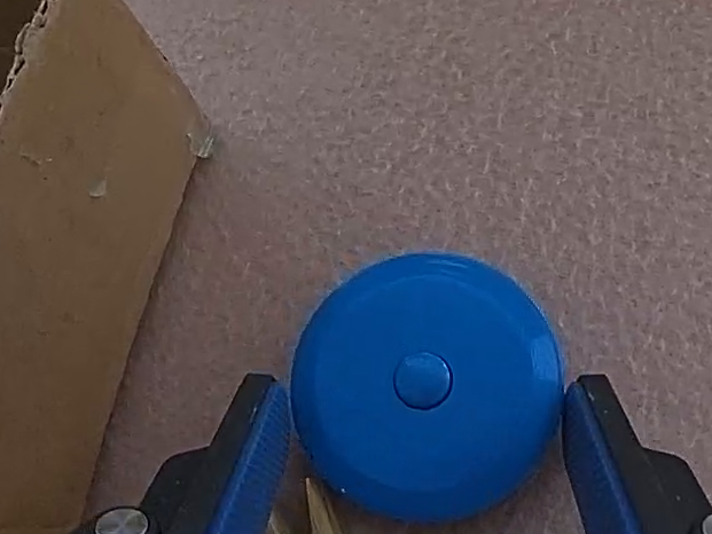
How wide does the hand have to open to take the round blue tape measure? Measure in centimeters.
4.6

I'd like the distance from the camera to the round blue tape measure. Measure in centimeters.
11.7

